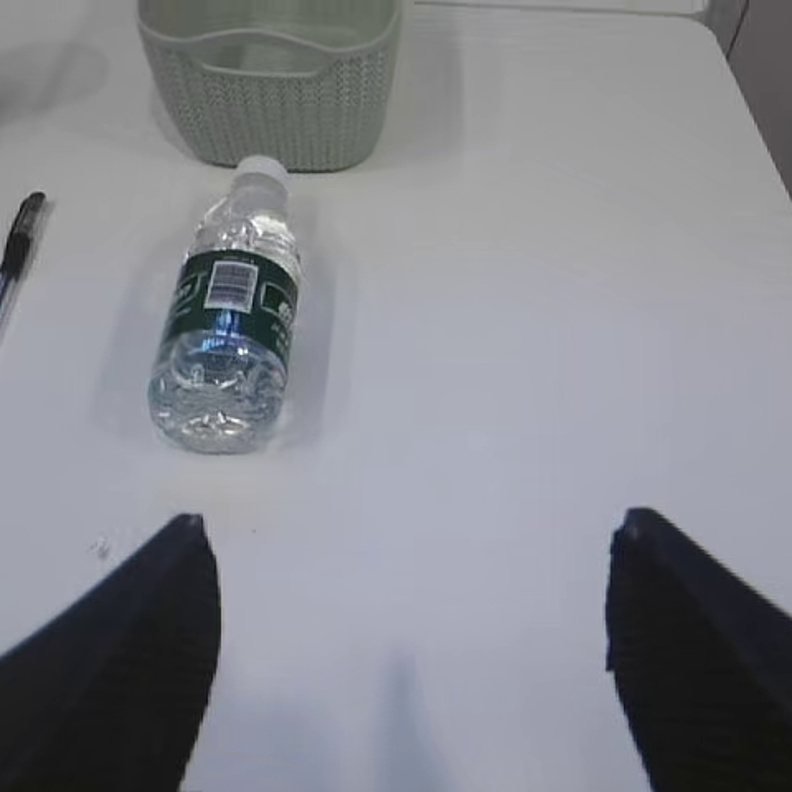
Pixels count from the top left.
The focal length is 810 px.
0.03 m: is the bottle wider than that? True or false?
true

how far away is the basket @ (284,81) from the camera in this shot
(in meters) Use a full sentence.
Seen from the camera, the basket @ (284,81) lies at a depth of 0.460 m.

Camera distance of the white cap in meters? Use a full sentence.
The camera is separated from the white cap by 0.461 m.

